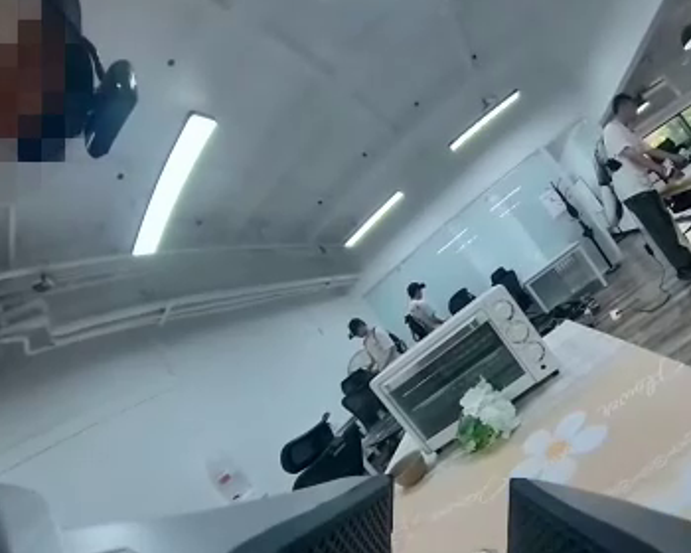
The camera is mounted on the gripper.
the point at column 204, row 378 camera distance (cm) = 321.1
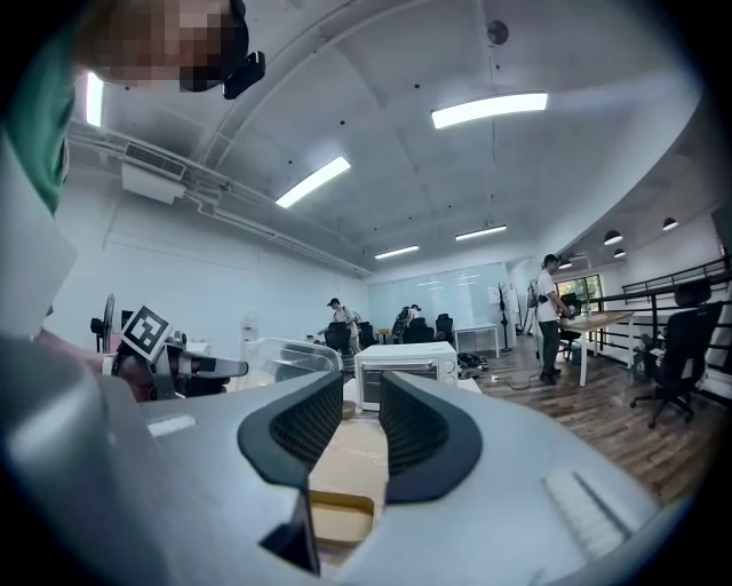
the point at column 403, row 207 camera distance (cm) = 381.1
